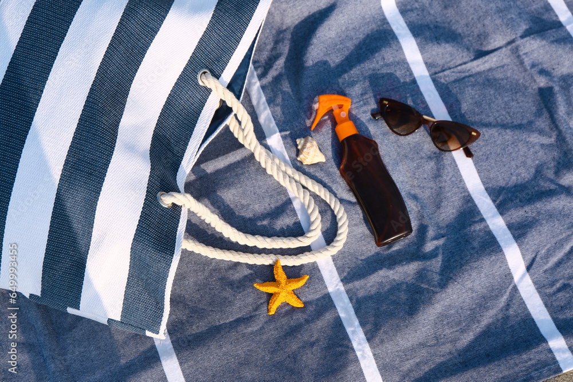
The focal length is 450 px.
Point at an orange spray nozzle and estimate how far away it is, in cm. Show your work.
Pixel: (338, 112)
Edges: (322, 95), (351, 134)
Span in the image = √((351 − 322)² + (134 − 95)²) = 49 px
True span ≈ 6.1 cm
Depth = focal length × true span / span in the image = 450 × 6.1 / 49 = 56.0 cm
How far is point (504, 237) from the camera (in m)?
0.550
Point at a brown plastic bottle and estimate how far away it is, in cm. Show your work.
Pixel: (367, 176)
Edges: (328, 94), (398, 239)
Span in the image = √((398 − 328)² + (239 − 94)²) = 161 px
True span ≈ 20.0 cm
Depth = focal length × true span / span in the image = 450 × 20.0 / 161 = 55.9 cm
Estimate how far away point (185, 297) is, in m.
0.548
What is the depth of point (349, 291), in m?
0.545
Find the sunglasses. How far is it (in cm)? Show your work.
Pixel: (437, 129)
Edges: (373, 113), (473, 142)
Span in the image = √((473 − 373)² + (142 − 113)²) = 104 px
True span ≈ 13.1 cm
Depth = focal length × true span / span in the image = 450 × 13.1 / 104 = 56.7 cm
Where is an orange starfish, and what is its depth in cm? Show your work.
Pixel: (282, 289)
Edges: (269, 313), (305, 275)
Span in the image = √((305 − 269)² + (313 − 275)²) = 52 px
True span ≈ 6.2 cm
Depth = focal length × true span / span in the image = 450 × 6.2 / 52 = 53.7 cm
